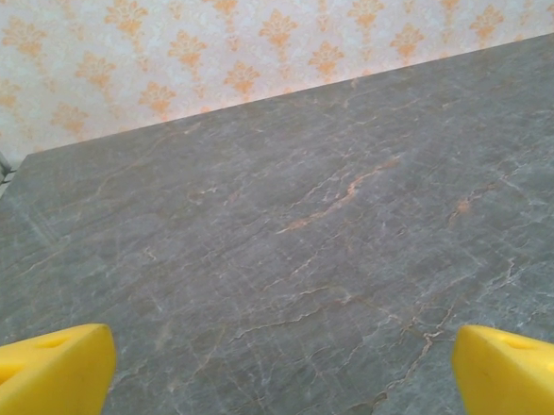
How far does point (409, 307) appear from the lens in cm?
29.3

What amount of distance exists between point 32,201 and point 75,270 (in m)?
0.178

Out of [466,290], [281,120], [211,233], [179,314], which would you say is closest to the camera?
[466,290]

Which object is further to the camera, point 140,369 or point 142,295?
point 142,295

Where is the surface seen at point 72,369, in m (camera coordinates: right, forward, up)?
(-0.043, 0.078, -0.034)

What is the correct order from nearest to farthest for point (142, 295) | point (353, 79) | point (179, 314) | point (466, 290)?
point (466, 290) → point (179, 314) → point (142, 295) → point (353, 79)

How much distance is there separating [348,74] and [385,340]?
48.5cm

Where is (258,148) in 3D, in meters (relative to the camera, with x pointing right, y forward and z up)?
(-0.026, 0.504, 0.080)

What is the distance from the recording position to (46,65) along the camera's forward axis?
0.539 meters

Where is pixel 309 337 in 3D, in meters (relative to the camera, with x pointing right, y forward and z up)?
(0.025, 0.288, -0.101)

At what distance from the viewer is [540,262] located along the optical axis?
30.5 centimetres

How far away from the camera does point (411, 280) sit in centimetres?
31.2

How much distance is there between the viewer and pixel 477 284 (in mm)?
300

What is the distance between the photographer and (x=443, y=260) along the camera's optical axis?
32.2cm

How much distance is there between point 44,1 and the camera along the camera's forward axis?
1.614 ft

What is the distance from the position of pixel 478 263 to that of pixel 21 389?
1.086 ft

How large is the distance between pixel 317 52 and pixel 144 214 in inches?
14.93

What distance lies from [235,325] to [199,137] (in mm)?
329

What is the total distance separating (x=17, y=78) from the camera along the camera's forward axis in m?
0.543

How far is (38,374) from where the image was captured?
68 millimetres

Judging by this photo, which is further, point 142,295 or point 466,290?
point 142,295

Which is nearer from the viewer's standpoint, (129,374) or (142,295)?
(129,374)

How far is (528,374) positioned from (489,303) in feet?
0.826
